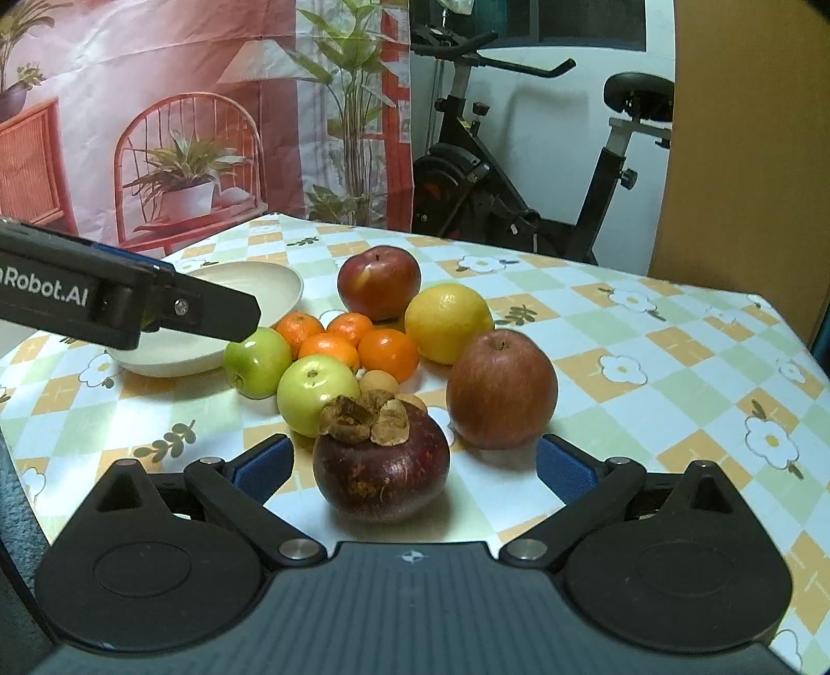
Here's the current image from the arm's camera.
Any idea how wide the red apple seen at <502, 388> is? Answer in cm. Somewhere near 5.9 centimetres.
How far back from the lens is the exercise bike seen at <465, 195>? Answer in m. Depth: 1.173 metres.
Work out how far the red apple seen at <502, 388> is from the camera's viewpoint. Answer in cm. Around 18.3 centimetres.
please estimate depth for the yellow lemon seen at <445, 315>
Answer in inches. Maybe 9.9 inches.
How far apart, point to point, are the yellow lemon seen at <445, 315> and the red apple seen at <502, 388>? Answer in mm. Close to 81 millimetres.
